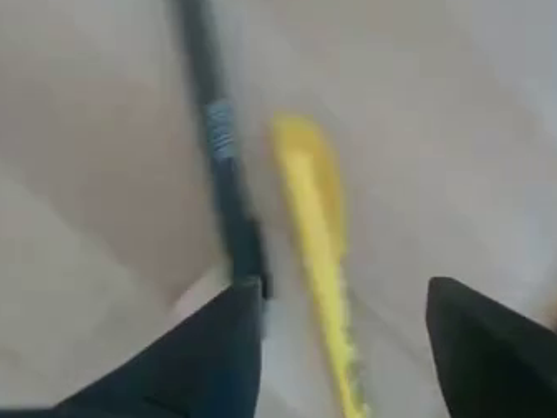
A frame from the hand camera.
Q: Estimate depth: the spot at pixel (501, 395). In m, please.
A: 0.076 m
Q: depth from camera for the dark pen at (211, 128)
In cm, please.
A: 17.5 cm
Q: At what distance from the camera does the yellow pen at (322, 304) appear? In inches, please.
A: 7.5 in
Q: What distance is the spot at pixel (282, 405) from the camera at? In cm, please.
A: 20.0 cm
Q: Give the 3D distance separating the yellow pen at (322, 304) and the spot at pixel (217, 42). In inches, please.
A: 3.7 in
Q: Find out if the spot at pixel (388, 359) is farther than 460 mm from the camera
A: no
